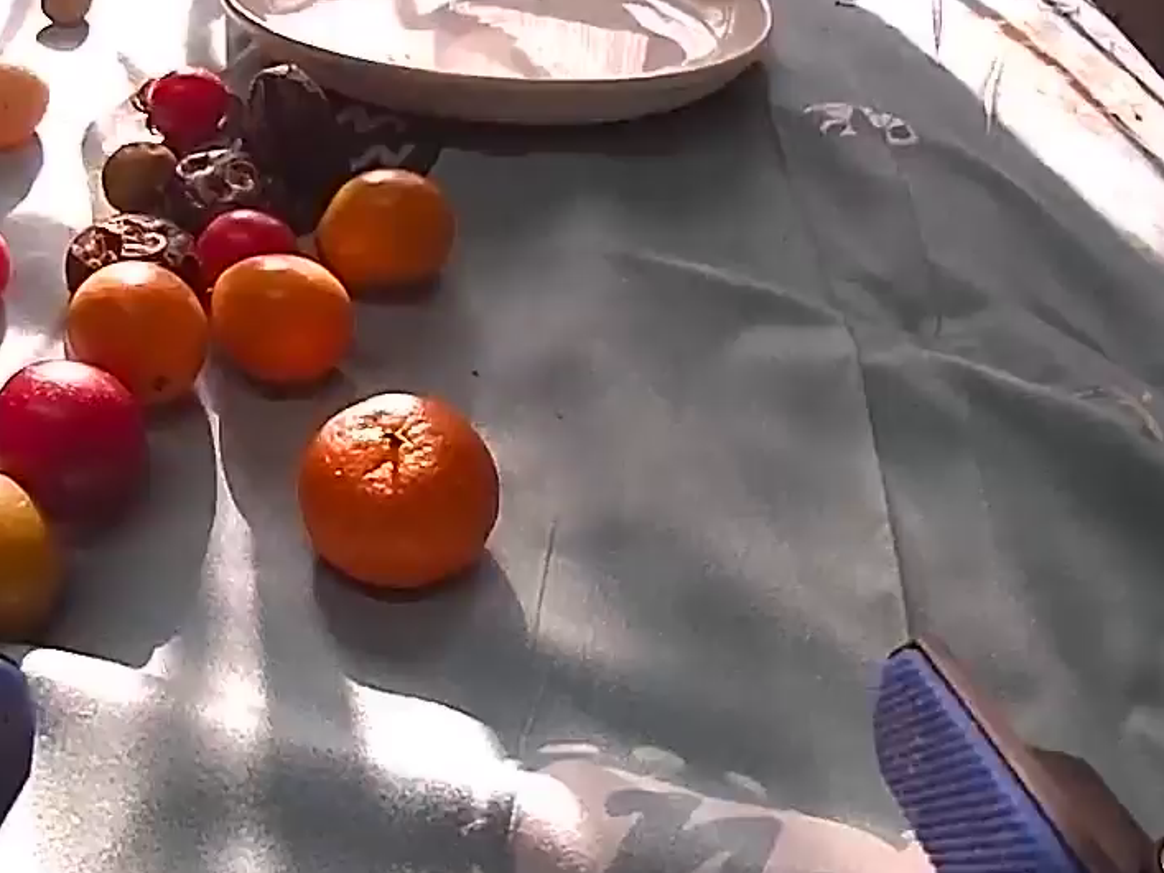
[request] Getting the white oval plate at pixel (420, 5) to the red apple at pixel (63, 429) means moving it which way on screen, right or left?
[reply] left
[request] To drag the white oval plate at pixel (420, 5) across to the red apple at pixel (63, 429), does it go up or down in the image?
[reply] down
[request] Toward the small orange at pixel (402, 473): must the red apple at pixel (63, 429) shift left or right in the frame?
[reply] right
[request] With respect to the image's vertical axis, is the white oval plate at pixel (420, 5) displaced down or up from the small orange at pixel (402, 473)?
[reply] up
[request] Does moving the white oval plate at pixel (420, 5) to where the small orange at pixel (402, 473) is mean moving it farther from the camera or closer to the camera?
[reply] closer
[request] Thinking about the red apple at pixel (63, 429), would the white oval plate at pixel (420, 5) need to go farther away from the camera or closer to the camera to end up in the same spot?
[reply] closer
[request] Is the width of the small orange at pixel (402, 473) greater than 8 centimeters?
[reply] No.
